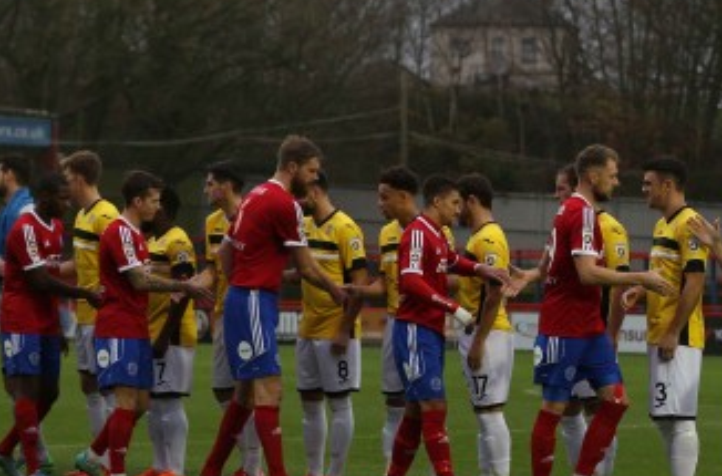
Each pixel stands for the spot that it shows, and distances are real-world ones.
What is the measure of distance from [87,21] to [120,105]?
392 cm

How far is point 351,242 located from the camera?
1548 cm

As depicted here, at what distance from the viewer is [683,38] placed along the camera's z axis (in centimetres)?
6864

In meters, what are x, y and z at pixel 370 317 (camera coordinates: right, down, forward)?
(0.19, 1.53, 45.46)

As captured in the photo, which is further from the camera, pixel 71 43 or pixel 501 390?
pixel 71 43

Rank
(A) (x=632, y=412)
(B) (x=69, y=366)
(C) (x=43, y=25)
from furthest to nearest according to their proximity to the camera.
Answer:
(C) (x=43, y=25), (B) (x=69, y=366), (A) (x=632, y=412)

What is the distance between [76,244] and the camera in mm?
16519

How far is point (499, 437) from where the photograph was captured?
1449cm

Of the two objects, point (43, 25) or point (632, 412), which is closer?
point (632, 412)

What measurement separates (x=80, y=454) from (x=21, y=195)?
186 cm

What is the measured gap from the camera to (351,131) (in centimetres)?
7176

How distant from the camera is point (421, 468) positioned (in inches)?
708

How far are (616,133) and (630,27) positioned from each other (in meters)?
3.27

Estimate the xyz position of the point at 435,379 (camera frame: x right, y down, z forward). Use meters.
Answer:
(0.45, 0.86, 14.33)

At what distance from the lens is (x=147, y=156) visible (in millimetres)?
67131

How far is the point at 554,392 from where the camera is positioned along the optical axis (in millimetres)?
13836

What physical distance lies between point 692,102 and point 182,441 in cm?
5526

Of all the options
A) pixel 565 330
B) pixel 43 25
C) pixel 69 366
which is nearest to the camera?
pixel 565 330

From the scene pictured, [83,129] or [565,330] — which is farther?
[83,129]

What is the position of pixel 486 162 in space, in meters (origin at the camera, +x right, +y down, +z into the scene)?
(3.79, -2.28, 71.53)

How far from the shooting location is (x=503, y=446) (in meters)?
14.5

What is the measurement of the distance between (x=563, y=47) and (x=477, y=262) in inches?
2294

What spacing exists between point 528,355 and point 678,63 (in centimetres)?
2673
